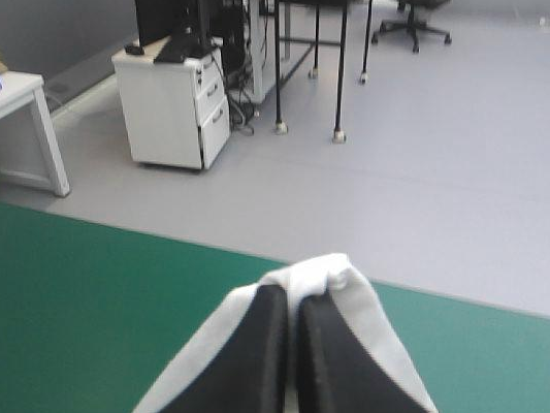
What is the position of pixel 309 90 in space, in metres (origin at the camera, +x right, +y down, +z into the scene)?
(0.221, -0.756, 3.284)

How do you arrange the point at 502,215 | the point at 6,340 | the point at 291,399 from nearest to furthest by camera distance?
the point at 291,399, the point at 6,340, the point at 502,215

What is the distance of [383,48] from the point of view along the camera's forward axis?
12.464 feet

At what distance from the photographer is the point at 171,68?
2.27 m

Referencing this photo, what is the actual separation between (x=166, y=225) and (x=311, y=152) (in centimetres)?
86.9

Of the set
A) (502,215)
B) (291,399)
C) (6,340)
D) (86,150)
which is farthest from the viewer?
(86,150)

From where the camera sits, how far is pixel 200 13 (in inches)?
89.36

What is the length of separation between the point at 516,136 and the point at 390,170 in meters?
0.77

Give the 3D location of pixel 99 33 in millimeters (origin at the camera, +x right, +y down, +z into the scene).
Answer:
(-1146, -1132, 3343)

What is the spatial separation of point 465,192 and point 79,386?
198.0 cm

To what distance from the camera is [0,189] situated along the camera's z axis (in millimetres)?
2468

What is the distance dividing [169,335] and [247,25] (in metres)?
2.40

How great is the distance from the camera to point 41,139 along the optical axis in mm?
2234

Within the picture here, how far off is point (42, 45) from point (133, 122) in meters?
0.92

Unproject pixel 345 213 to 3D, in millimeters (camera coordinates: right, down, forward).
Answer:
(307, 29, 2223)

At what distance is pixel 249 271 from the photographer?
89.3 cm

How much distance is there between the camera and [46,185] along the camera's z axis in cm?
242.1

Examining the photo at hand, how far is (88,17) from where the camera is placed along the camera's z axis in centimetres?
321.2

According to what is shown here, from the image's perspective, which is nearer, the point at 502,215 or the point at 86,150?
the point at 502,215

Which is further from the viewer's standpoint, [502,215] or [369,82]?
[369,82]

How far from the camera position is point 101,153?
274.6 centimetres

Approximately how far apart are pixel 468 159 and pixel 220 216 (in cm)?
126.9

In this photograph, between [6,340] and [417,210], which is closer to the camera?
[6,340]
